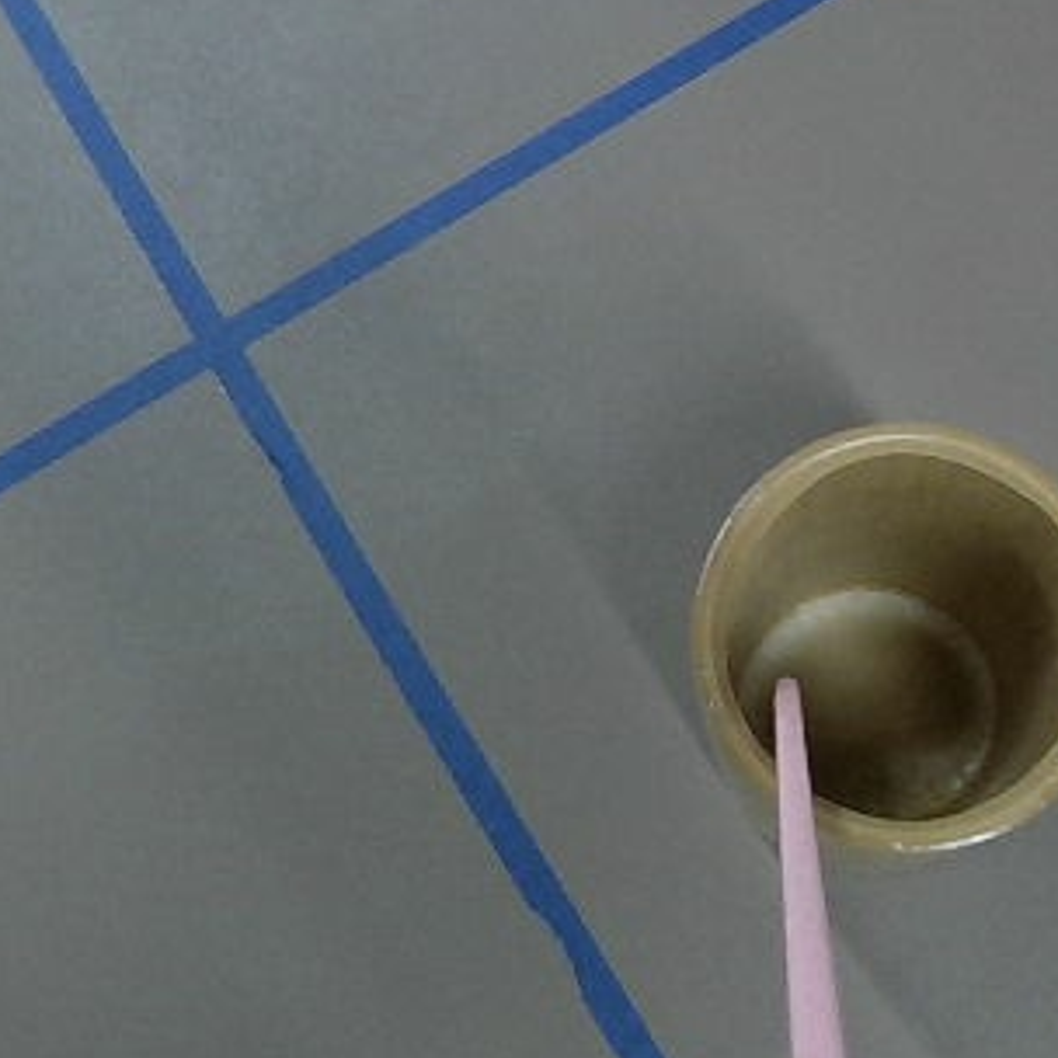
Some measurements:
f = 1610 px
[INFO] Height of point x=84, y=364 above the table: 0 cm
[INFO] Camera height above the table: 43 cm
